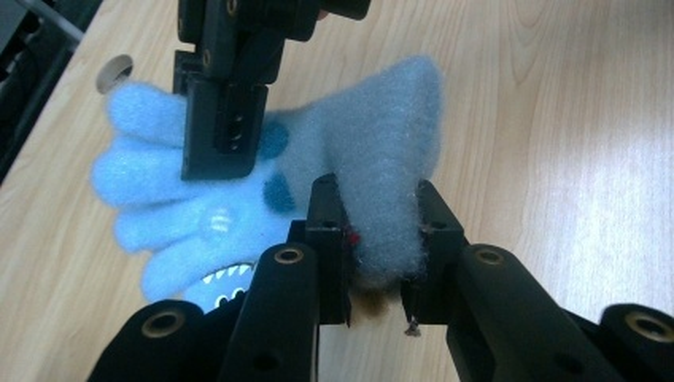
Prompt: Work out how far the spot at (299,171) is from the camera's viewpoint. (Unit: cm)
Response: From the viewpoint of this photo, the spot at (299,171) is 10.2 cm away.

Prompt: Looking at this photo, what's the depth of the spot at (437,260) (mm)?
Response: The distance between the lens and the spot at (437,260) is 76 mm.

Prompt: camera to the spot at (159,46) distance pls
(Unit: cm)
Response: From the viewpoint of this photo, the spot at (159,46) is 35.7 cm away.

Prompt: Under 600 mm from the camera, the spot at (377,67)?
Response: Yes

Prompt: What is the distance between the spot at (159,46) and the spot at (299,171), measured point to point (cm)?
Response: The spot at (159,46) and the spot at (299,171) are 34.1 cm apart.

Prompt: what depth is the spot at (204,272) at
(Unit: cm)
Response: The camera sees the spot at (204,272) at a depth of 10.8 cm.

